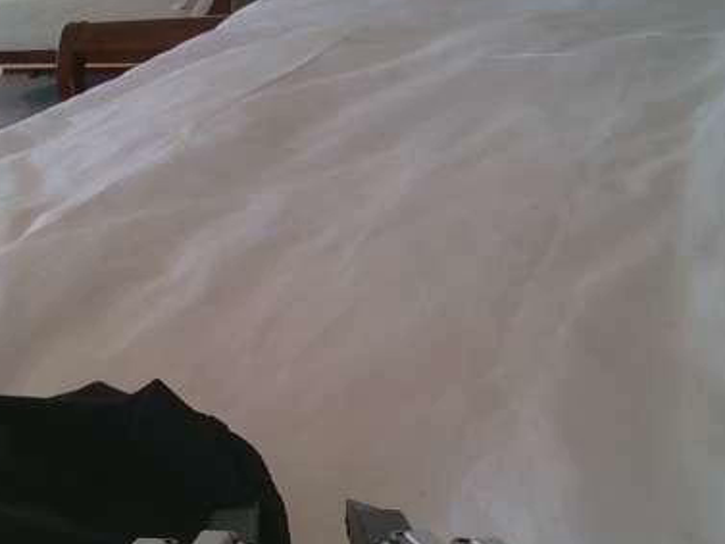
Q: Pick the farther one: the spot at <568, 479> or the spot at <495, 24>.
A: spot at <495, 24>
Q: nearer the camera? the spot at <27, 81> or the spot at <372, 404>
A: spot at <372, 404>
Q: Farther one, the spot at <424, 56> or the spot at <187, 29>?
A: spot at <187, 29>
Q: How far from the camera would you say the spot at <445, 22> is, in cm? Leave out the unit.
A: 96.0
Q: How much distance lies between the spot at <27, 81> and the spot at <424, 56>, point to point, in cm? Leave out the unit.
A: 363.5
